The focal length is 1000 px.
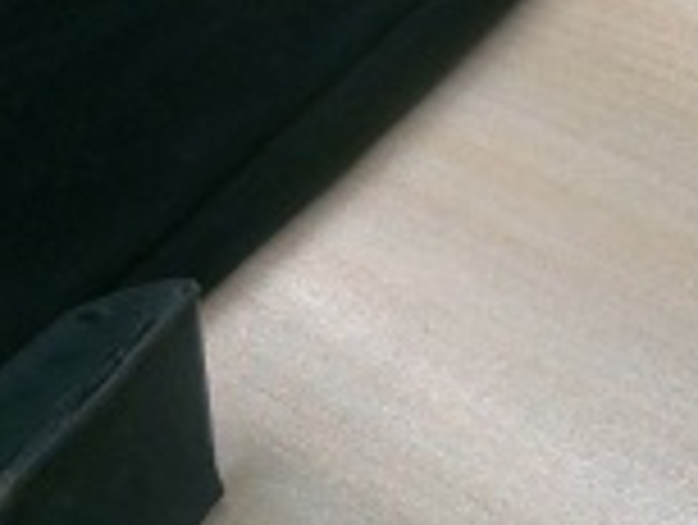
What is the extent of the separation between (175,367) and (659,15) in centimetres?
8.8

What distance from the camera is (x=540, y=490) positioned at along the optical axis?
10.8 cm

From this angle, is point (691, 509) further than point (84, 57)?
No

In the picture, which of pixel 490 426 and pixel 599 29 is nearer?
pixel 490 426

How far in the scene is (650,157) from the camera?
12.5cm

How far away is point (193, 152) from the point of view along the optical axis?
134 mm

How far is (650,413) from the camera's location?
0.361ft

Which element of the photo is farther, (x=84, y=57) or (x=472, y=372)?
(x=84, y=57)

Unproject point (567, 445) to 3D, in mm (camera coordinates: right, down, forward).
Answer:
(25, 21, 110)

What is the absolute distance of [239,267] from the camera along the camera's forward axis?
0.127m

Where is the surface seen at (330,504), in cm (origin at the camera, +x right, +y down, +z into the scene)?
(-0.2, 2.7, 11.1)

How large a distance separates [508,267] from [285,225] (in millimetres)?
29

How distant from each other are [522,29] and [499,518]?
0.224 ft

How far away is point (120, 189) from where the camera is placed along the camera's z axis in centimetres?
13.2

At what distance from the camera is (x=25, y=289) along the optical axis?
127mm

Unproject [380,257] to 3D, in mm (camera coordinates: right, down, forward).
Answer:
(4, -1, 124)

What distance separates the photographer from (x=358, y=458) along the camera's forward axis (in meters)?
0.113

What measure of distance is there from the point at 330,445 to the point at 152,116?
0.169ft

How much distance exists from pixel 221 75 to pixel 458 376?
0.054m

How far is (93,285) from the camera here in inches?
4.98

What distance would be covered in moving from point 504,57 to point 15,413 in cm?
8.6
